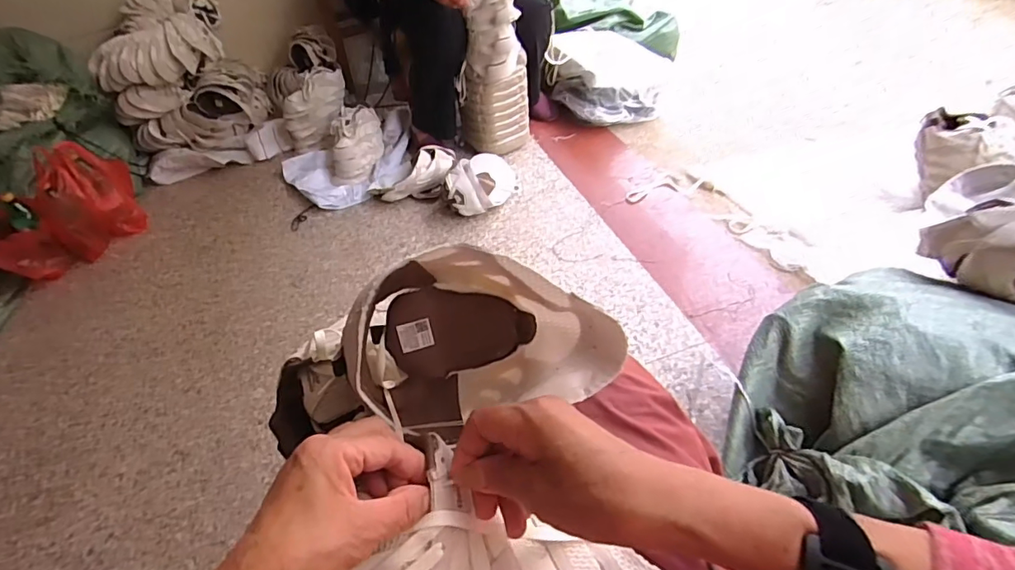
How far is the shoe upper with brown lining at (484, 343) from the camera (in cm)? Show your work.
Opposite edges: (340, 343), (627, 343)
True span ≈ 21.7 cm
Span in the image = 627 - 340 = 287 px
Focal length ≈ 510 px
Depth = focal length * true span / span in the image = 510 * 21.7 / 287 = 38.6 cm
